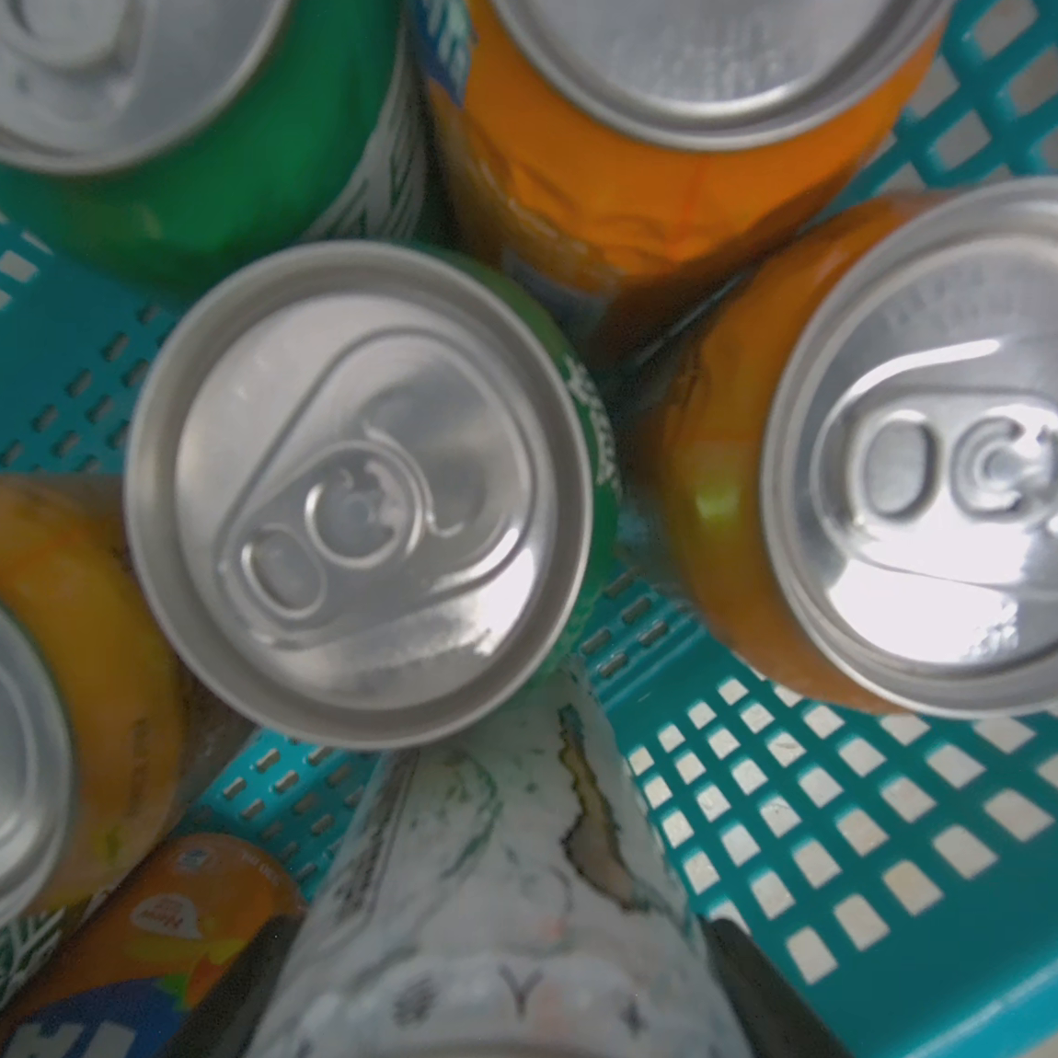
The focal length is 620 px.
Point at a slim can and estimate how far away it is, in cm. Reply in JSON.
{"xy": [370, 484], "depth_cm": 6.6}
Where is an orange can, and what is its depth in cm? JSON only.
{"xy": [652, 131], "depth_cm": 6.1}
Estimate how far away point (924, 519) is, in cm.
6.6
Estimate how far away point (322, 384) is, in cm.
6.6
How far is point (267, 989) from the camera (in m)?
0.072
